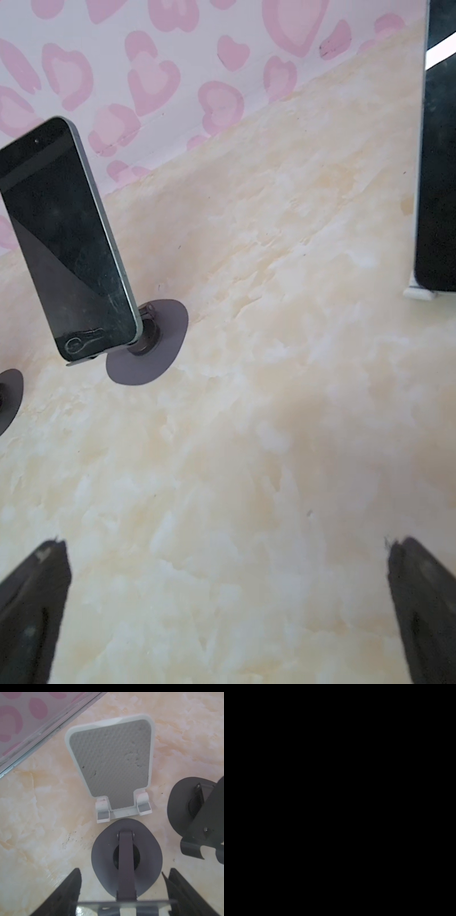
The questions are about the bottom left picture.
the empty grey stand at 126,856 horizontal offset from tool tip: right 0.4 centimetres
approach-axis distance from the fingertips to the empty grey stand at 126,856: 2.4 centimetres
